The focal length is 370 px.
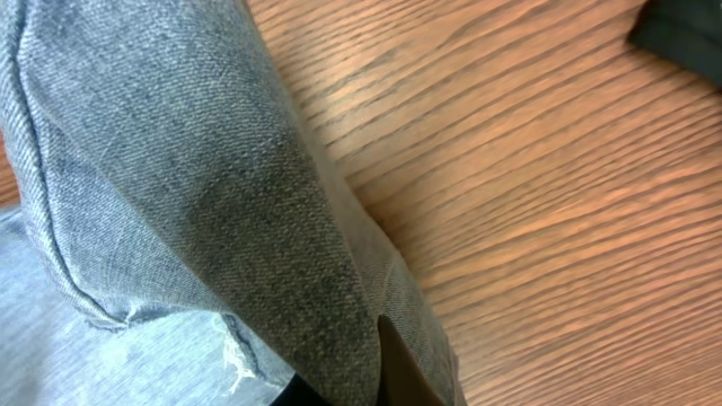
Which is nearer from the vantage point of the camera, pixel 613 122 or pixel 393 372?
pixel 393 372

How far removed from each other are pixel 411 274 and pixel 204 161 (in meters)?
0.139

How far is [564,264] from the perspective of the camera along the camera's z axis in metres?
0.210

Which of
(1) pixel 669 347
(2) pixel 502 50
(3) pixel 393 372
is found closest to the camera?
(3) pixel 393 372

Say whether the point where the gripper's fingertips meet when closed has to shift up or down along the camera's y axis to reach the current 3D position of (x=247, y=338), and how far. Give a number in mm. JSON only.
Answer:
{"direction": "down", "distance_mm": 40}

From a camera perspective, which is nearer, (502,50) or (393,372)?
(393,372)

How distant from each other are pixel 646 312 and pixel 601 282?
3.4 centimetres

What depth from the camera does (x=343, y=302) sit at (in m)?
0.080

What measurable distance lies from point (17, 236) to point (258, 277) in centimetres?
19.8

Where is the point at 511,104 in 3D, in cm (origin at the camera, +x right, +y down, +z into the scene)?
(8.4, -5.3, 20.0)

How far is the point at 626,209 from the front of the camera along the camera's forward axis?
8.17 inches

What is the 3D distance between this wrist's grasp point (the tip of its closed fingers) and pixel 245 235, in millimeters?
39

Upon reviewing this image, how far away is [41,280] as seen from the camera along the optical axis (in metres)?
0.200

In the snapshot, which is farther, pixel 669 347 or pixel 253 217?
pixel 669 347

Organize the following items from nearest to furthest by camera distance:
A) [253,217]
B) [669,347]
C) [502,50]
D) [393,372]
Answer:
[393,372], [253,217], [502,50], [669,347]

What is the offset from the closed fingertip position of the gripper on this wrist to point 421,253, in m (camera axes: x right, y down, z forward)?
(0.036, -0.005, 0.113)

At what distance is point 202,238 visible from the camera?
0.316 feet

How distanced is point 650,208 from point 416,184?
0.136 metres

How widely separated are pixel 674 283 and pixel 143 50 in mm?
286

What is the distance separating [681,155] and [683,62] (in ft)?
0.170

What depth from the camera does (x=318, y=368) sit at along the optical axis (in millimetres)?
65

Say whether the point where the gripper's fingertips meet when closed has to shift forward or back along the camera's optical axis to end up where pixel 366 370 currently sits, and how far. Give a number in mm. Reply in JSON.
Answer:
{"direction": "back", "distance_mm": 26}

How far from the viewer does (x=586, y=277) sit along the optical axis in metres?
0.212

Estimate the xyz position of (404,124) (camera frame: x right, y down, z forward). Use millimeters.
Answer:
(25, -42, 200)

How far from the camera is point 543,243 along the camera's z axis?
0.209 m

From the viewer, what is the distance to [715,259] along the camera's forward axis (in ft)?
0.695

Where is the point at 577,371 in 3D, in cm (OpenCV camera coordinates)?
(13.2, 10.2, 21.8)
